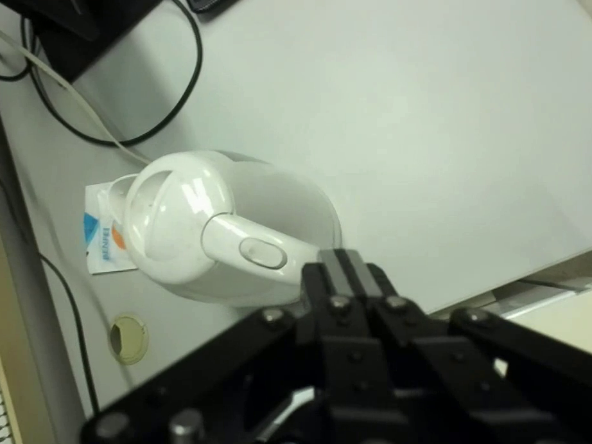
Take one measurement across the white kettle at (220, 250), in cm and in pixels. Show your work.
Real size ≈ 13.6 cm
Edges: (213, 303), (234, 155)
Size in the image = √((234 − 213)² + (303 − 155)²) = 149 px
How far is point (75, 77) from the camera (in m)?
0.797
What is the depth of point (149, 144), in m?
0.720
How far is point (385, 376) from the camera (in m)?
0.093
